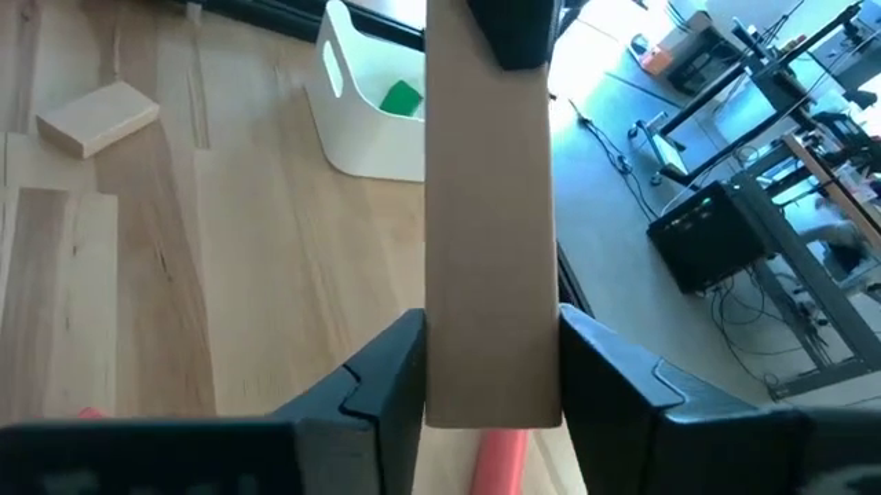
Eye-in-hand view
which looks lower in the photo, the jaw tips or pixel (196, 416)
pixel (196, 416)
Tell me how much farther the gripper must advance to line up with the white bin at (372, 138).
27.7 cm
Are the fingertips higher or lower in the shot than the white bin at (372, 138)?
lower
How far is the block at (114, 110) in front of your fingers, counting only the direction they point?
21.2 cm
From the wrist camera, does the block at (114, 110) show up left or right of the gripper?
left
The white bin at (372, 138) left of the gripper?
yes
